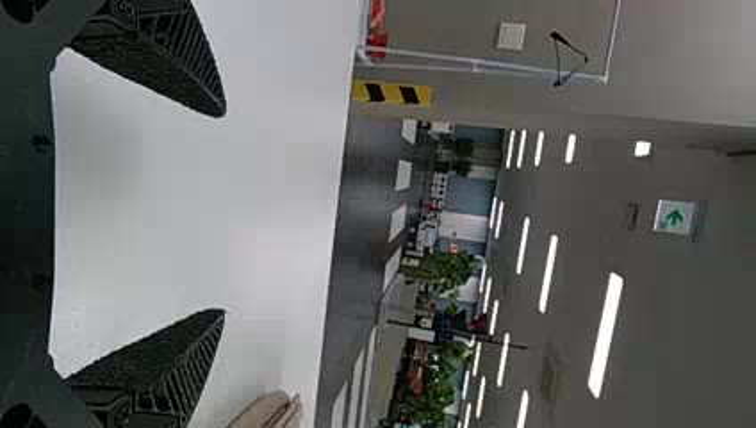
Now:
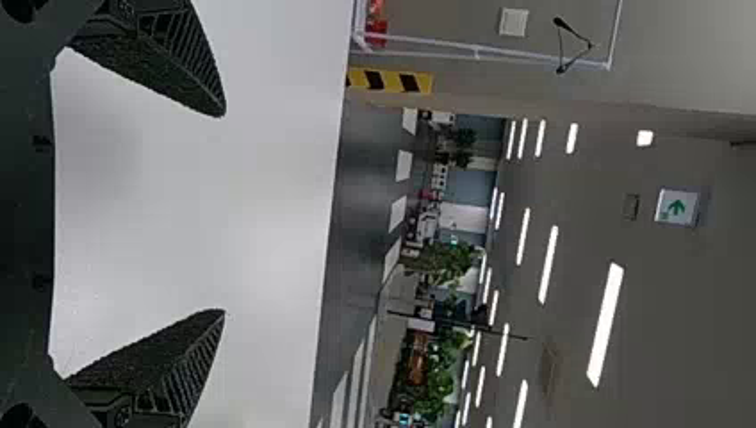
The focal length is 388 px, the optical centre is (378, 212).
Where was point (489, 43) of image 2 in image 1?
[487, 57]
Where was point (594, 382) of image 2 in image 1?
[595, 393]
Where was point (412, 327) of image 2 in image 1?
[413, 336]
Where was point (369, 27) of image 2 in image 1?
[370, 41]
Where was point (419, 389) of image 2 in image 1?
[420, 400]
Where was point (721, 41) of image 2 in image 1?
[714, 56]
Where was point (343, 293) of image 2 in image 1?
[343, 302]
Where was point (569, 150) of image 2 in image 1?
[568, 160]
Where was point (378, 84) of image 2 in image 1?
[379, 96]
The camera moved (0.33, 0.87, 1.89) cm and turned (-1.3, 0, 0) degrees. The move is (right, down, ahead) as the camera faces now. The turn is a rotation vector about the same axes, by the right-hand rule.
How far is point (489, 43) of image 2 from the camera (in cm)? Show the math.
In image 1: (487, 57)
Lens distortion: small
With the camera's turn undone = (487, 57) rotated by (1.3, 0, 0) degrees = (488, 47)
Parallax in y = 47 - 43 = 4 px, too small to triangulate
Estimated depth ≈ 192.3 cm
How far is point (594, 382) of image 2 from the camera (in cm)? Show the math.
In image 1: (595, 393)
Lens distortion: small
With the camera's turn undone = (595, 393) rotated by (1.3, 0, 0) degrees = (593, 382)
Parallax in x = 593 - 594 = -1 px, too small to triangulate
Estimated depth ≈ 385.1 cm
